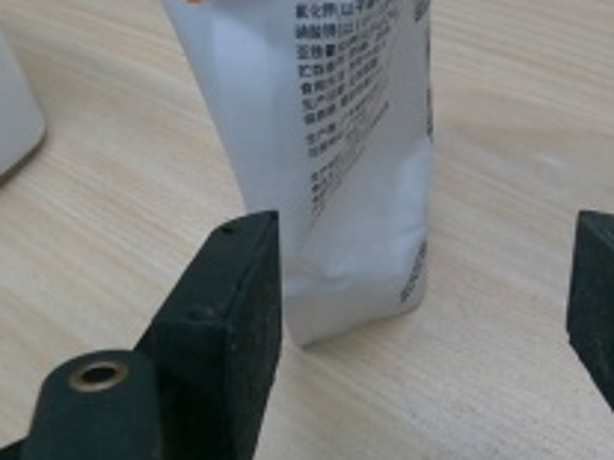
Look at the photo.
The estimated distance from the pouch at column 339, row 87 to the point at column 22, row 43 is 0.22m.
The pouch at column 339, row 87 lies at roughly 0.11m from the camera.
For the point at column 203, row 330 versus the point at column 553, row 310, the deeper object is the point at column 553, row 310.
The point at column 511, row 149 lies at roughly 0.22m from the camera.
Taking depth into account, the point at column 511, row 149 and the point at column 327, row 158 are 0.12m apart.
The scene depth at the point at column 327, row 158 is 0.12m.
From the viewpoint of this photo, the point at column 149, row 99 is 0.25m away.
